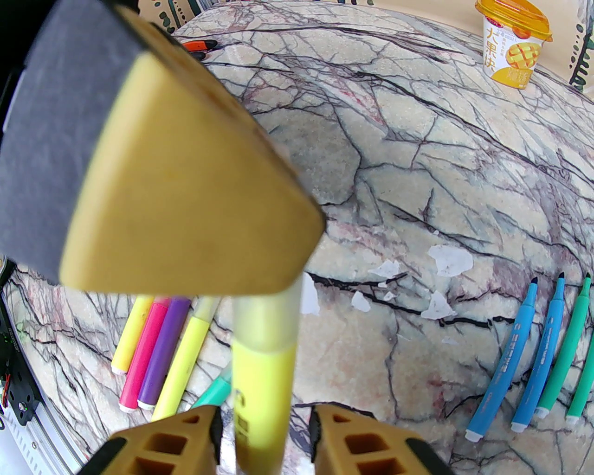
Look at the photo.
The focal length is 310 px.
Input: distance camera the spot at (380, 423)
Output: It's roughly 7.0 cm from the lens.
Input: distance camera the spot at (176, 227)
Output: It's roughly 4.1 cm from the lens.
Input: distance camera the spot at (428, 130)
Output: It's roughly 24.4 cm from the lens.
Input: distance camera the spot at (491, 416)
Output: It's roughly 12.8 cm from the lens.
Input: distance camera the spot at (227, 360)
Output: It's roughly 21.1 cm from the lens.
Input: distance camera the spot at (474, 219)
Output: It's roughly 19.9 cm from the lens.
